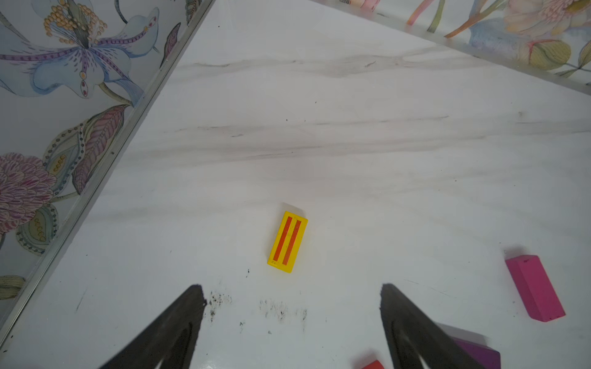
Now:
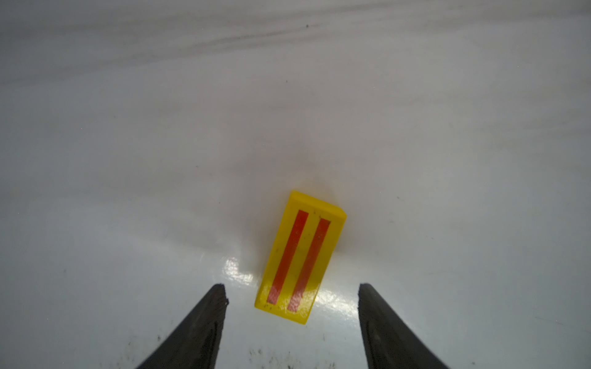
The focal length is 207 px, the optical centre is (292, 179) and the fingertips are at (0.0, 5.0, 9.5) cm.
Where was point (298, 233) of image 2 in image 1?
[287, 226]
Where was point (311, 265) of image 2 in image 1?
[293, 241]
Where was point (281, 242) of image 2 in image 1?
[280, 230]
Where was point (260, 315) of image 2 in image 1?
[269, 269]
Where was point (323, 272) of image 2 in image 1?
[299, 245]
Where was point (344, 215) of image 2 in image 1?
[307, 219]
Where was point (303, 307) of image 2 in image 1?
[289, 262]
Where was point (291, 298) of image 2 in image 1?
[284, 257]
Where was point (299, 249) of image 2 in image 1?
[288, 234]
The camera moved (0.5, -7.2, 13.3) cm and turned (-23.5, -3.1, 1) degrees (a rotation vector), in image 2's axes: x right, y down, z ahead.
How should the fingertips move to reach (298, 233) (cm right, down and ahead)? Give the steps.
Same point in image 1: (287, 226)
Lens distortion: small
Corrected for the turn = (287, 226) rotated by (23.5, 3.1, -1) degrees = (298, 140)
Shift in y = 140 - 233 = -93 px
Pixels from centre = 140 - 179 = -39 px
Depth = (focal length · move down - pixels from centre · move ahead) / shift = (207 · (-7.2) - (-39) · 13.3) / (-93) = (-1490.4 - (-518.7)) / (-93) = -971.7 / (-93) = 10.4 cm
Right of the camera ≈ 0.3 cm
Down from the camera ≈ 2.5 cm
Offset = (right, down, depth) - fingertips = (0.3, 2.5, 10.4) - (0.0, 5.0, 9.5) = (0.3, -2.5, 0.9) cm
Would closing now pinch that exact spot? no
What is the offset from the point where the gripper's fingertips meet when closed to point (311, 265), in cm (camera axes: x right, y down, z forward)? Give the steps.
Same point in image 1: (293, 241)
Lens distortion: small
Corrected for the turn = (293, 241) rotated by (23.5, 3.1, -1) degrees = (304, 154)
Shift in y = 154 - 265 = -111 px
Pixels from centre = 154 - 179 = -25 px
Depth = (focal length · move down - pixels from centre · move ahead) / shift = (207 · (-7.2) - (-25) · 13.3) / (-111) = (-1490.4 - (-332.5)) / (-111) = -1157.9 / (-111) = 10.4 cm
Right of the camera ≈ 0.9 cm
Down from the camera ≈ 4.1 cm
Offset = (right, down, depth) - fingertips = (0.9, 4.1, 10.4) - (0.0, 5.0, 9.5) = (0.9, -0.9, 0.9) cm
Would closing now pinch that exact spot? maybe
